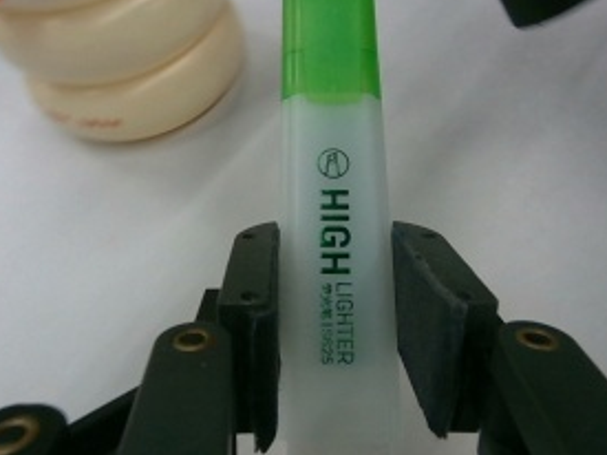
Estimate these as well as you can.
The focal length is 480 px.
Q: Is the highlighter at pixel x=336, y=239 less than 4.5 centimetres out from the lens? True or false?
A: False
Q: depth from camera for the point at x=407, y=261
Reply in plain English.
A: Along the camera's viewing axis, the point at x=407, y=261 is 8.7 centimetres out.
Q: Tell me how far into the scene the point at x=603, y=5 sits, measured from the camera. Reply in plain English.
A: The point at x=603, y=5 is at a depth of 24.5 centimetres.
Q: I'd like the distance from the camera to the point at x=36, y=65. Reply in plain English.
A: Measured from the camera, the point at x=36, y=65 is 17.6 centimetres away.
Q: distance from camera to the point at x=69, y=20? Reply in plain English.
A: The camera sees the point at x=69, y=20 at a depth of 16.0 centimetres.
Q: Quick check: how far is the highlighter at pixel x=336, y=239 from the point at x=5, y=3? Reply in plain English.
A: As the crow flies, the highlighter at pixel x=336, y=239 to the point at x=5, y=3 is 14.3 centimetres.
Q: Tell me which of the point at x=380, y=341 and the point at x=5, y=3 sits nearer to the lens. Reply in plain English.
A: Weighing the point at x=380, y=341 against the point at x=5, y=3 for camera distance, the nearer is the point at x=380, y=341.
